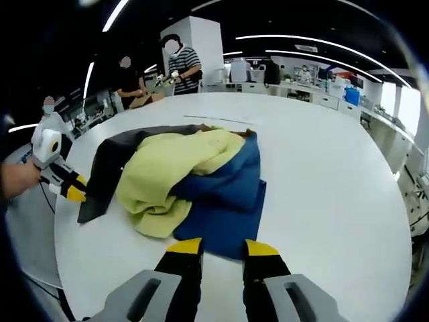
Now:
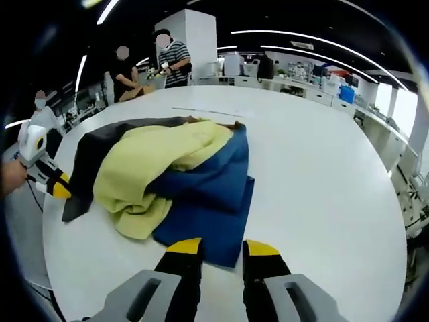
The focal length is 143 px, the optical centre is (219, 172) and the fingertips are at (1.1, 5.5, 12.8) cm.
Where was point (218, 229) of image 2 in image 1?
[235, 227]
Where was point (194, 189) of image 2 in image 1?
[211, 192]
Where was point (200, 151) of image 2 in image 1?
[216, 157]
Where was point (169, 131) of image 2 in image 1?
[186, 139]
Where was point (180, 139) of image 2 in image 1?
[197, 147]
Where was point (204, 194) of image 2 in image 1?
[220, 196]
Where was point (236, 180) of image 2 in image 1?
[250, 184]
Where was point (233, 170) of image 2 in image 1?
[246, 174]
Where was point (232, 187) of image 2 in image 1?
[245, 190]
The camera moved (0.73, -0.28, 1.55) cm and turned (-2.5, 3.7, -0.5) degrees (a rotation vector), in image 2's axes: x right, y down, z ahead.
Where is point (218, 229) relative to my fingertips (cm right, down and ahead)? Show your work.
Match in image 1: (235, 227)
Lens distortion: small
Corrected for the turn = (235, 227) rotated by (2.5, -3.7, 0.5) degrees = (225, 220)
Shift in y = 220 - 229 = -9 px, too small to triangulate
Depth by eye: about 12.3 cm
Right of the camera: about 0.0 cm
Down from the camera: about 5.2 cm
From the fingertips = (right, down, depth) - fingertips = (0.0, 5.2, 12.3) - (1.1, 5.5, 12.8) = (-1.1, -0.3, -0.5) cm
Between the fingers? yes
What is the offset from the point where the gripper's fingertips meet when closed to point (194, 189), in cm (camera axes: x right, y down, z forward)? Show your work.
Match in image 1: (211, 192)
Lens distortion: small
Corrected for the turn = (211, 192) rotated by (2.5, -3.7, 0.5) degrees = (202, 186)
Shift in x = 202 - 194 = 8 px, too small to triangulate
Depth by eye: about 13.4 cm
Right of the camera = (x - centre x) * depth / focal length = (194 - 219) * 13.4 / 143 = -2.3 cm
Down from the camera = (y - centre y) * depth / focal length = (189 - 172) * 13.4 / 143 = 1.6 cm
From the fingertips = (right, down, depth) - fingertips = (-2.3, 1.6, 13.4) - (1.1, 5.5, 12.8) = (-3.4, -3.9, 0.6) cm
Between the fingers? no
